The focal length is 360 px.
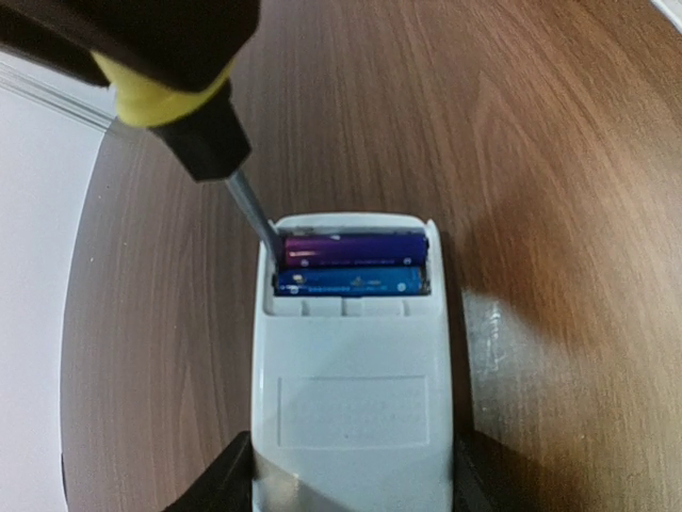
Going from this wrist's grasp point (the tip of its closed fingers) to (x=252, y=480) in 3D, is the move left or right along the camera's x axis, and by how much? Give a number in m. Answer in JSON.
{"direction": "left", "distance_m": 0.028}

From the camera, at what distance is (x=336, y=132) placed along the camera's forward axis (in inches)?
6.19

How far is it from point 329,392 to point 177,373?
0.145 m

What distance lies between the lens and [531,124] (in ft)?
0.341

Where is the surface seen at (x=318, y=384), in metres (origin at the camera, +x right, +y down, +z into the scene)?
(-0.008, 0.030, 0.087)

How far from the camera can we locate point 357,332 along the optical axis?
9.2cm

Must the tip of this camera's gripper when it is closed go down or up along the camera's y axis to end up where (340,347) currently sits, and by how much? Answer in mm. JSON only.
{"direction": "up", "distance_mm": 32}

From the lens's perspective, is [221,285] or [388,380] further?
[221,285]

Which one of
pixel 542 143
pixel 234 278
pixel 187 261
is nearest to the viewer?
pixel 542 143

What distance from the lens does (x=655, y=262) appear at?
0.074 m

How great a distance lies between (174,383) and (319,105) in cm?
17.8

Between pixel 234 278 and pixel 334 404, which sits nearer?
pixel 334 404

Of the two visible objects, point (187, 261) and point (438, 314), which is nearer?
point (438, 314)

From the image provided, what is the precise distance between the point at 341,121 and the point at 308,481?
0.145 metres

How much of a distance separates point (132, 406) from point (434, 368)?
0.242 metres

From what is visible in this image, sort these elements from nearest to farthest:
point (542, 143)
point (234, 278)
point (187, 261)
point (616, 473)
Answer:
point (616, 473) → point (542, 143) → point (234, 278) → point (187, 261)

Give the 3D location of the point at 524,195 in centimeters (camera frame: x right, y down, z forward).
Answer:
(5.4, -2.2, 10.1)

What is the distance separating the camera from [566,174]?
3.71 inches

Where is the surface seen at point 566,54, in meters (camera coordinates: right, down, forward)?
(0.080, -0.078, 0.100)

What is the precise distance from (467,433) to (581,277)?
0.056 metres

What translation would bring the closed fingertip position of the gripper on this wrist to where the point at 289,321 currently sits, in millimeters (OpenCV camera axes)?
(-17, -39, 0)

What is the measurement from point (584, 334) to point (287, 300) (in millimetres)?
83

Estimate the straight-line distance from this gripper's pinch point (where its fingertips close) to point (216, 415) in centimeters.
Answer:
9.8

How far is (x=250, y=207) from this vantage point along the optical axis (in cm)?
8.0

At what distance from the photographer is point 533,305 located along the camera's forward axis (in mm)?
93

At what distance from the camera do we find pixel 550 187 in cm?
9.7

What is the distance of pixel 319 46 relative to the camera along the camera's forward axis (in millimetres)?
188
